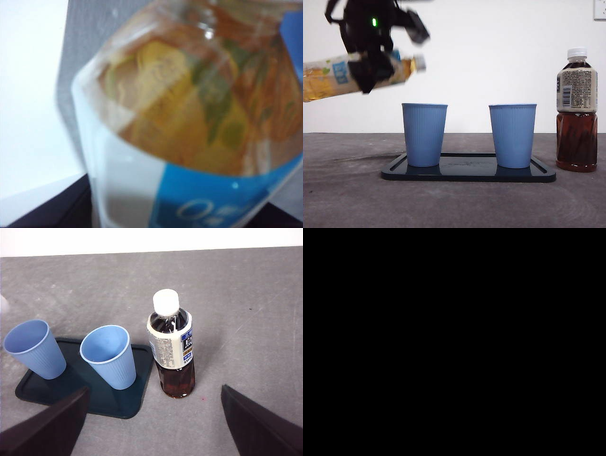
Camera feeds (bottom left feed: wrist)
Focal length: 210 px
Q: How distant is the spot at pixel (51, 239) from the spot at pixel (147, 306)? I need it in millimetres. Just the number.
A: 490
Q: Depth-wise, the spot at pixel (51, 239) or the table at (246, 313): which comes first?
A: table at (246, 313)
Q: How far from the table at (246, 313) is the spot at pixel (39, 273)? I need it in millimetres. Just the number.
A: 678
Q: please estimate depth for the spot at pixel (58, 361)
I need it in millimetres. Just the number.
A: 427
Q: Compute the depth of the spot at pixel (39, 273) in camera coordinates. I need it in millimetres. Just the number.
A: 741
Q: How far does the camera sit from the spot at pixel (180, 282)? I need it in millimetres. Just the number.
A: 605
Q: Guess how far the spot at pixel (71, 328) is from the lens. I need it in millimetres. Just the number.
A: 543
